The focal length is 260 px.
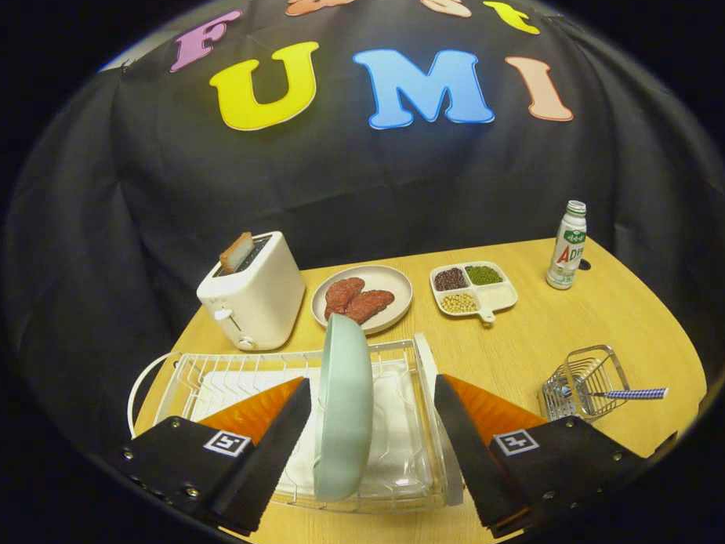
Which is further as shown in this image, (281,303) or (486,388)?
(281,303)

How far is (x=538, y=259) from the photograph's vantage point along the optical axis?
49.7 cm

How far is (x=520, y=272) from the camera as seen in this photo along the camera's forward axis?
1.561ft

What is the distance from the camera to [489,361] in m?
0.314

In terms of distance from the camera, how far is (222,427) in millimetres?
75

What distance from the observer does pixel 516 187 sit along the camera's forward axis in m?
0.610

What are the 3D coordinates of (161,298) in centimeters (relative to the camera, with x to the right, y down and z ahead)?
(-74.6, 10.1, 73.2)

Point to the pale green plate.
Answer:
[342,411]

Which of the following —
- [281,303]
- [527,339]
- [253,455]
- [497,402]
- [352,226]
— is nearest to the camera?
[253,455]

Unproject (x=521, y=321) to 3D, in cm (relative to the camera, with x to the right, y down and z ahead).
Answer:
(26.4, 9.4, 36.2)

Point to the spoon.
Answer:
[626, 393]

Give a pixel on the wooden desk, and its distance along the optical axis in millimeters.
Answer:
(575, 325), 313 millimeters

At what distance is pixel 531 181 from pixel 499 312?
504mm

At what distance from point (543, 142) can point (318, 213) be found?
70.9cm

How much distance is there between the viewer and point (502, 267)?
1.667 feet

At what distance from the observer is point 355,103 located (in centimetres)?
52.3

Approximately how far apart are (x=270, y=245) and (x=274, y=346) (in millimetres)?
211

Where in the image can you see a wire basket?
[585, 382]

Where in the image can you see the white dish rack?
(309, 427)

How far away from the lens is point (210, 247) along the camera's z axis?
28.40 inches

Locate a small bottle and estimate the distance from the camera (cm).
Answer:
[567,245], 34.9 cm

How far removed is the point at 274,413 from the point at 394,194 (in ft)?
2.127

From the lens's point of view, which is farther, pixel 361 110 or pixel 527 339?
pixel 361 110
